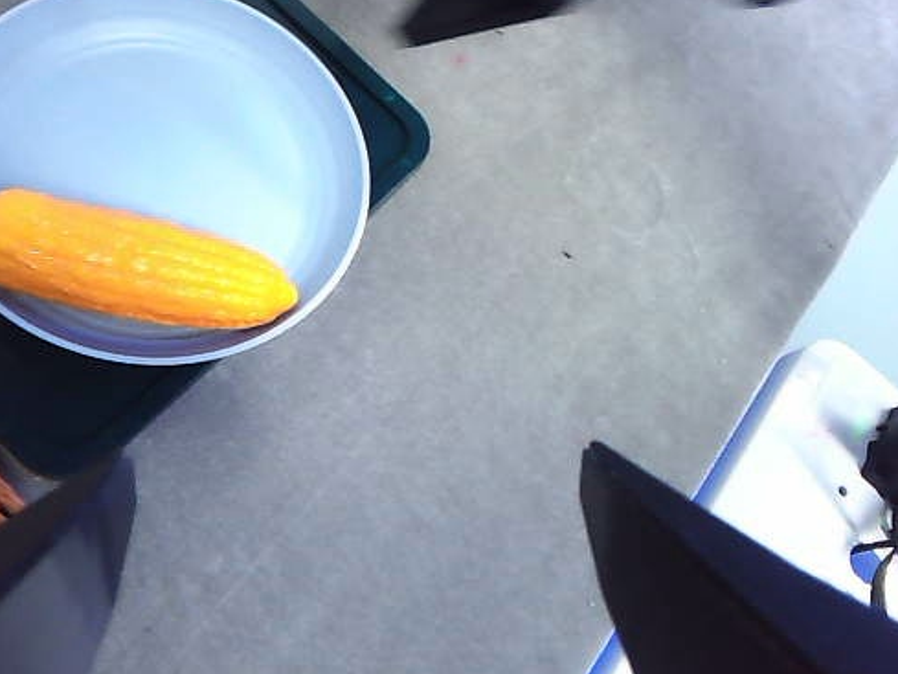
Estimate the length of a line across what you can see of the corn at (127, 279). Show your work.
True size ≈ 4.5 cm
Endpoints: (120, 314), (142, 216)
Size in the image = √((142 - 120)² + (314 - 216)²) = 100 px
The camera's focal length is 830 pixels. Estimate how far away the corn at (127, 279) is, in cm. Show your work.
Depth = focal length × true size / size in the image = 830 × 4.5 / 100 = 37.4 cm
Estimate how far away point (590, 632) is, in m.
0.393
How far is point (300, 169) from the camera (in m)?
0.439
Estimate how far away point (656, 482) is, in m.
0.107
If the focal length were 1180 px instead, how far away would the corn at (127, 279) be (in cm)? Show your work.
Depth = focal length × true size / size in the image = 1180 × 4.5 / 100 = 53.1 cm
